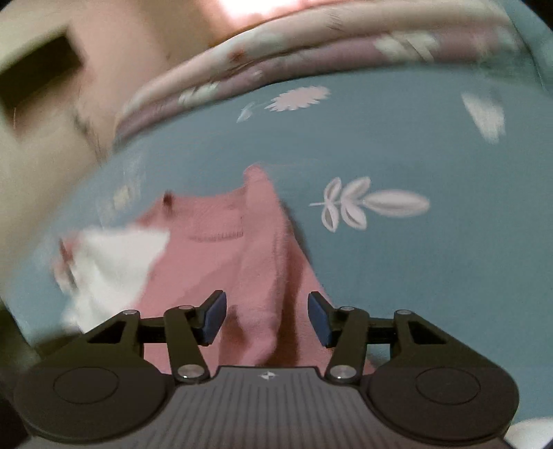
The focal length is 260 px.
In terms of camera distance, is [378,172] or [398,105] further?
[398,105]

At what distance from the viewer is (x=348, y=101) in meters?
0.43

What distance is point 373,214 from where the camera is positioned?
0.23 meters

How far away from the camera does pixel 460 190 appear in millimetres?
206

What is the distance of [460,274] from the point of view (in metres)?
0.16

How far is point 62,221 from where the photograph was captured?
0.71m

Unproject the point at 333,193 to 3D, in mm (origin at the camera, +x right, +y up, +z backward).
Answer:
(71, 47, -273)

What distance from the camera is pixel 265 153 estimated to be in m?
0.39

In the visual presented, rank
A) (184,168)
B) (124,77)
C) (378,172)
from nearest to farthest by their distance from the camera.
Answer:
1. (378,172)
2. (184,168)
3. (124,77)

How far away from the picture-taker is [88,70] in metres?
1.29

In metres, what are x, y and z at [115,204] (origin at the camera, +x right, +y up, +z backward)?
(-0.359, 0.076, -0.524)

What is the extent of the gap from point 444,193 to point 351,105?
280mm

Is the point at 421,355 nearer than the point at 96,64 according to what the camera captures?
Yes

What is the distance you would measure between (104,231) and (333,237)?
0.46 m

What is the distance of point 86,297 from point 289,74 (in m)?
0.71

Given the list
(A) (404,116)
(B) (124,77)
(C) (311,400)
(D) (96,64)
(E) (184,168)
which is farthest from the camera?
(B) (124,77)

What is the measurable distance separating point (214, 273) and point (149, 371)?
0.21 m

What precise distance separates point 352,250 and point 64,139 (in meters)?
1.95

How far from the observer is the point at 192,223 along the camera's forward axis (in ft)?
1.09

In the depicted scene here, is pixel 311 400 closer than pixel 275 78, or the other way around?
pixel 311 400

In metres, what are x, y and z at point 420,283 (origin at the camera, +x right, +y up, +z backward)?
(0.116, -0.036, -0.171)

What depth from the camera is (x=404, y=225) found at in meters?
0.21

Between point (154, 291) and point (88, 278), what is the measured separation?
0.15 m
